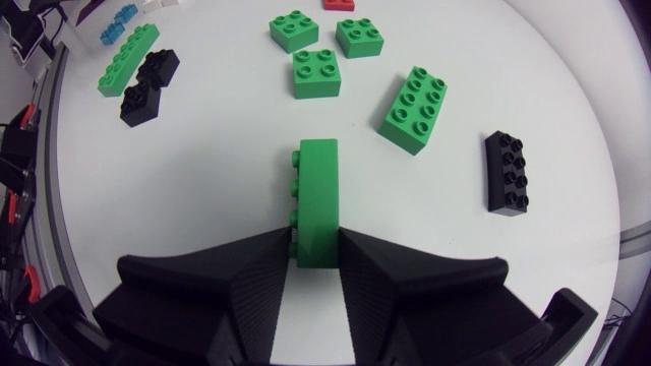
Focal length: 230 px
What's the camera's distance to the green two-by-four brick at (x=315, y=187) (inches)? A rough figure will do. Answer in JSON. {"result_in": 4}
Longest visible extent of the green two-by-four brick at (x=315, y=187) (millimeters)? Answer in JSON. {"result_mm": 62}
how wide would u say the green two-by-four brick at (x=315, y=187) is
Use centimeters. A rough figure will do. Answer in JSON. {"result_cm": 2}
